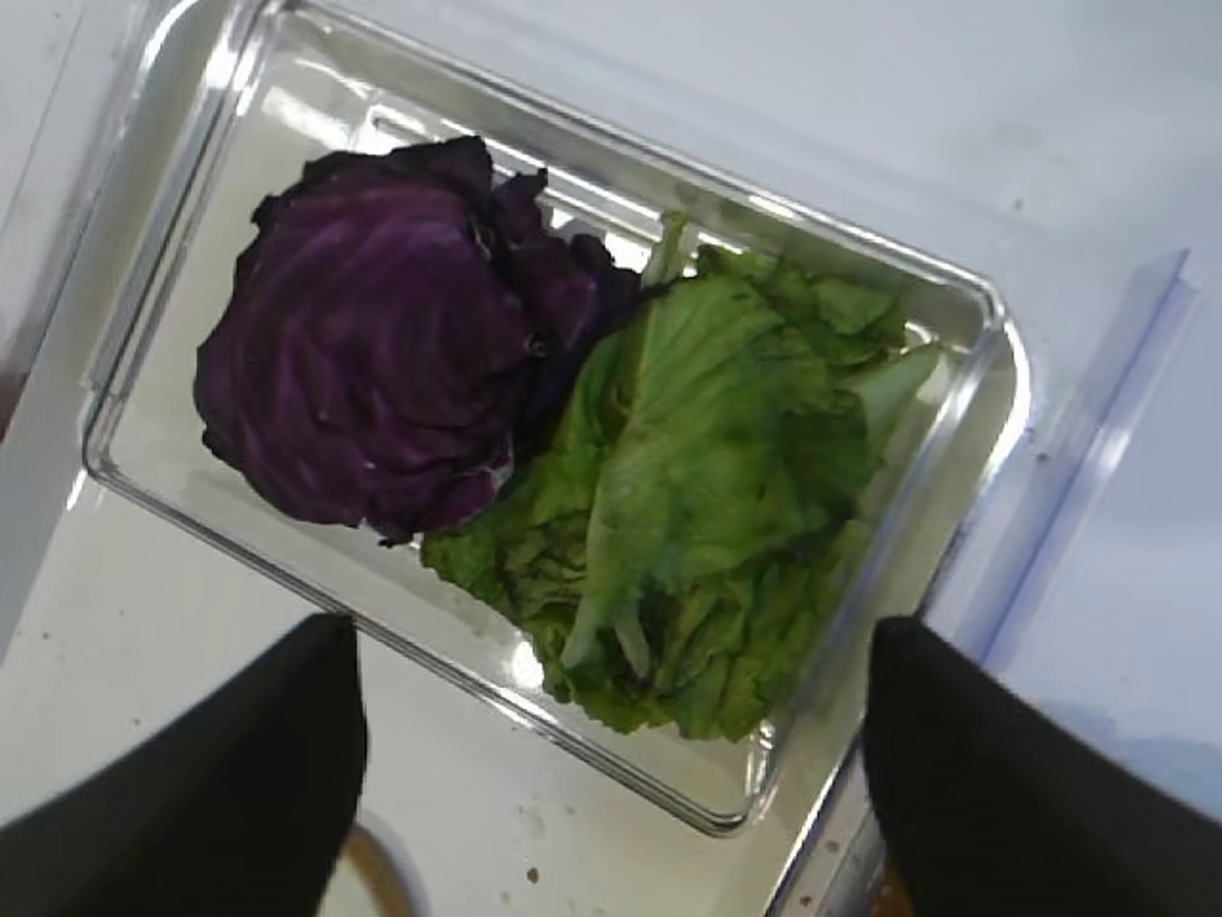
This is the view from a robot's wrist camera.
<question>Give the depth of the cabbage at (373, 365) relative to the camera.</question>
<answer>~22.6 centimetres</answer>
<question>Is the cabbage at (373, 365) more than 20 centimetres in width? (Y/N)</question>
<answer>N</answer>
